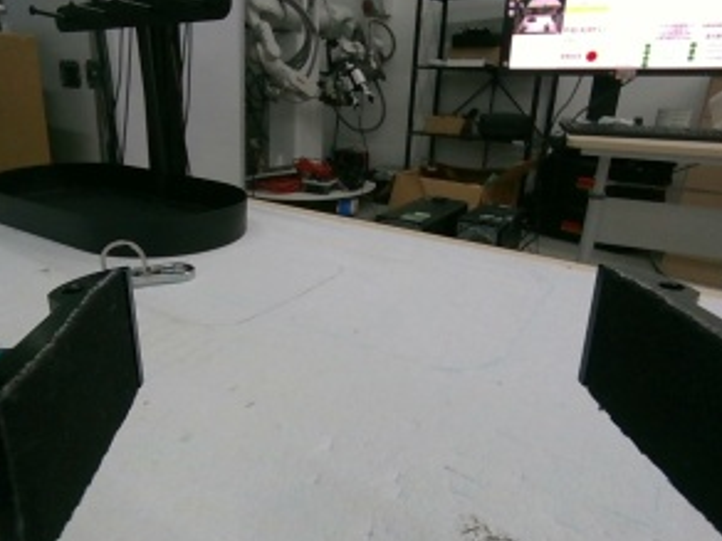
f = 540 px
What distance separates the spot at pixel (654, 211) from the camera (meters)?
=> Depth: 1.736 m.
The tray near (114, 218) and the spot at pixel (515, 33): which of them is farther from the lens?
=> It's the spot at pixel (515, 33).
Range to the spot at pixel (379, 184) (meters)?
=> Roughly 2.925 m from the viewpoint.
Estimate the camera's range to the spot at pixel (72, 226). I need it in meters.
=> 0.391 m or so.
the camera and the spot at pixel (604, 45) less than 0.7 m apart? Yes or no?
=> no
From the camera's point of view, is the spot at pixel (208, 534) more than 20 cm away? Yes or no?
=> no
